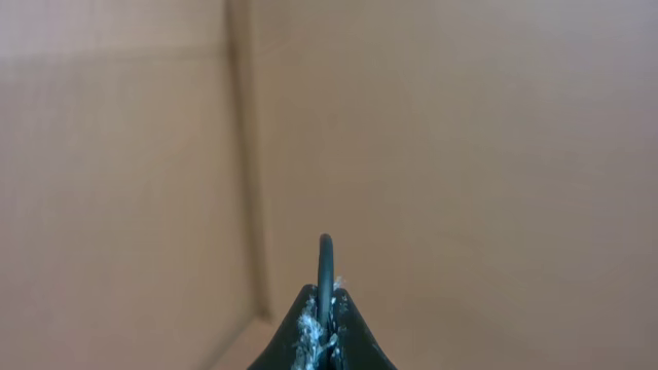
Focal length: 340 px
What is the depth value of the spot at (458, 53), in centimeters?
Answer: roughly 44.0 cm
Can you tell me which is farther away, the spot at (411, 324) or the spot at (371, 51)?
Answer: the spot at (411, 324)
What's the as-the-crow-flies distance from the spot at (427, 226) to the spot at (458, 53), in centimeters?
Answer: roughly 27.1 cm
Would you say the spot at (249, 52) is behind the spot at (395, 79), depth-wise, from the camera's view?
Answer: yes
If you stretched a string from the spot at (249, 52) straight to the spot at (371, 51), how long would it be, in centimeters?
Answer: roughly 23.4 cm
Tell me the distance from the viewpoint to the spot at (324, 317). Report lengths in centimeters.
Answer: roughly 8.0 cm
